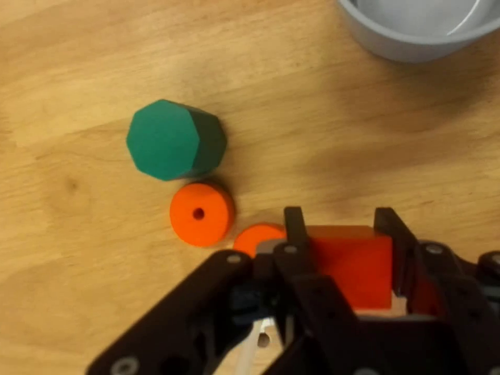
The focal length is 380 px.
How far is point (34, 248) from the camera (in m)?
0.25
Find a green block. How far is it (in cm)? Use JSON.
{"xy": [176, 137], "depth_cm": 18.0}
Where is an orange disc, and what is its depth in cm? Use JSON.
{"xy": [201, 203], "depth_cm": 21.1}
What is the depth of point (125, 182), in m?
0.23
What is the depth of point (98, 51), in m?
0.23
